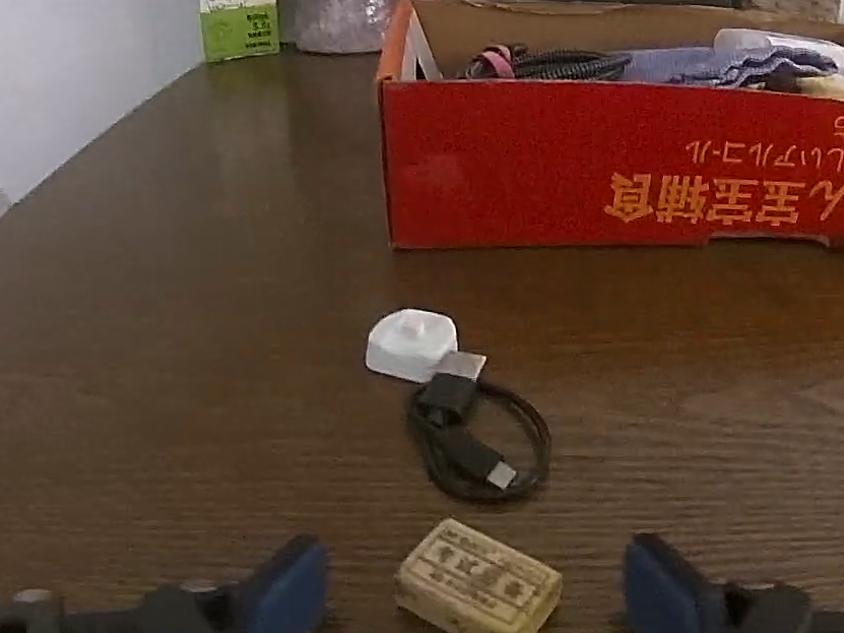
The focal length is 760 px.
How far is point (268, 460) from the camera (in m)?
0.205
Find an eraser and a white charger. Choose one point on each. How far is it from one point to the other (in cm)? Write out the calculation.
Eraser: pixel (478, 600), depth ≈ 15.3 cm
White charger: pixel (410, 345), depth ≈ 23.3 cm
Gap across the image ≈ 5.9 cm
Depth gap = 23.3 - 15.3 = 8.0 cm
Straight-line distance = √(gap across the image² + depth gap²) = √(5.9² + 8.0²) = 9.9 cm
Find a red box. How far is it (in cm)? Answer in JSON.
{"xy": [688, 169], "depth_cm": 28.3}
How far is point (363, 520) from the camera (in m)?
0.188
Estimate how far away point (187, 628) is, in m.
0.086
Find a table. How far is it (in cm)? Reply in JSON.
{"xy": [75, 341], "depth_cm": 25.6}
